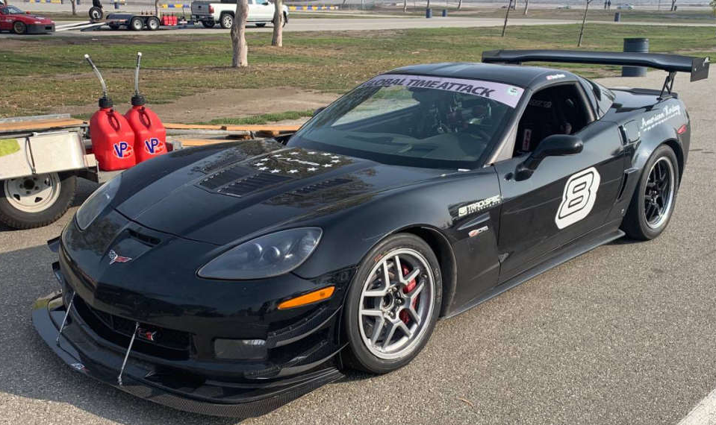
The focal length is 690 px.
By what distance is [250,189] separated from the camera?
354 cm

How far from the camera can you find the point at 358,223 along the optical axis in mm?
3152

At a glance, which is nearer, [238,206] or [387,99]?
[238,206]

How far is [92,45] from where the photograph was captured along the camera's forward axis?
75.0ft

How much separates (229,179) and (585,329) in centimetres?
218

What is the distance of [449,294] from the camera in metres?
3.60

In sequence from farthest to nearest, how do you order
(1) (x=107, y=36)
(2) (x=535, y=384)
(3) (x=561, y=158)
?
(1) (x=107, y=36), (3) (x=561, y=158), (2) (x=535, y=384)

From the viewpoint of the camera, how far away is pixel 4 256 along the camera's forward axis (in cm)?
485

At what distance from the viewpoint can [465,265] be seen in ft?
11.8

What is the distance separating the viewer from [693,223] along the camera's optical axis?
585 centimetres

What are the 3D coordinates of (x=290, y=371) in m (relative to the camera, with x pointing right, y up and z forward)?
(-0.29, -0.68, 2.92)

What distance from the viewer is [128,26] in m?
31.2

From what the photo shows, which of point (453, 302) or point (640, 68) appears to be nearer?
point (453, 302)

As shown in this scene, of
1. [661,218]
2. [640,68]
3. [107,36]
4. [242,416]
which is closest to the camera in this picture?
[242,416]

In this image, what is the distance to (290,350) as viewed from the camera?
2930 mm

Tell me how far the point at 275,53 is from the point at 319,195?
65.1 ft

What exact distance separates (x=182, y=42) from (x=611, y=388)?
24.5 meters

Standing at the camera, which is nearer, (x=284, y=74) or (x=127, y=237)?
(x=127, y=237)

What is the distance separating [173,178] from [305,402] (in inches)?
58.5

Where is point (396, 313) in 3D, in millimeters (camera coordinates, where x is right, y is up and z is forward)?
(189, -493, 3342)

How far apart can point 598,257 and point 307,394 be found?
2.82 metres

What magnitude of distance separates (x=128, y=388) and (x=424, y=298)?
1.46 metres

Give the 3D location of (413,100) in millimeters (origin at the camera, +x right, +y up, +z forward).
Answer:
(364, 740, 4524)
